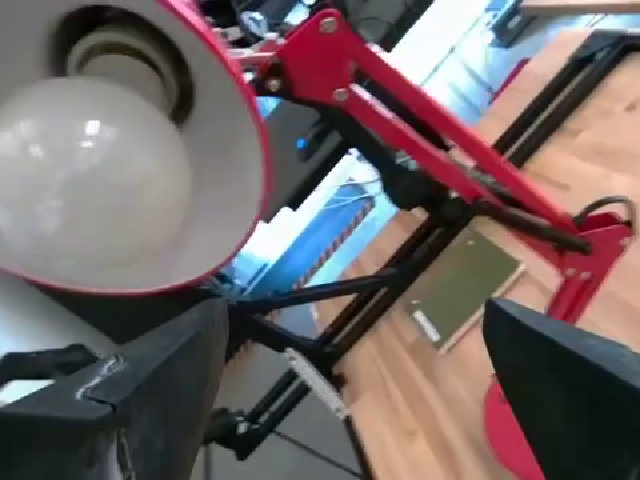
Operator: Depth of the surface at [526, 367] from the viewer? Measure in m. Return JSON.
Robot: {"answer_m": 0.087}
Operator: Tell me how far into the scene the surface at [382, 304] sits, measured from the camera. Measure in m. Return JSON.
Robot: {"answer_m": 0.794}
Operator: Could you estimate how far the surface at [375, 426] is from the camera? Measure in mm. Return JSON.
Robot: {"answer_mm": 679}
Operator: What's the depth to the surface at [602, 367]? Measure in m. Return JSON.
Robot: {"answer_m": 0.068}
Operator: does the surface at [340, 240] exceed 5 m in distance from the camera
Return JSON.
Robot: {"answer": false}
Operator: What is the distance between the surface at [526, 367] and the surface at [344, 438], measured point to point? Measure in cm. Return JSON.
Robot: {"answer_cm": 70.7}
